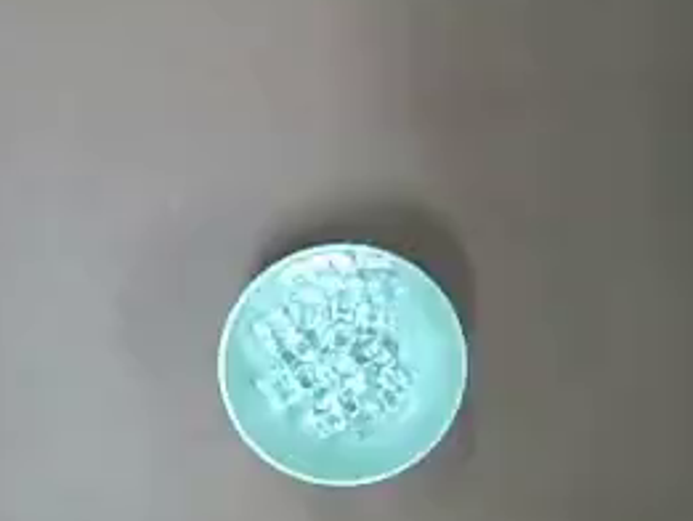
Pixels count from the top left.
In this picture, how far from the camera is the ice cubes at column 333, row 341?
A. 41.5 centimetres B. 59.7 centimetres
B.

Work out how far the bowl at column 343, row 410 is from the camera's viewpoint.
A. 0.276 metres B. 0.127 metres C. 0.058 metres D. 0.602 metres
D.

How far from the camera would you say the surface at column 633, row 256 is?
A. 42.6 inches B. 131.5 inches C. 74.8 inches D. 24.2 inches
D.

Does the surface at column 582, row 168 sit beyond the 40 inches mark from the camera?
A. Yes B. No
B.

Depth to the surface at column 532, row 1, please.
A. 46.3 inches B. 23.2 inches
B.

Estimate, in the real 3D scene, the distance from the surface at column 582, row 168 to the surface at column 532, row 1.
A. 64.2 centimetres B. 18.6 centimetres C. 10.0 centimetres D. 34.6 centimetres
C.

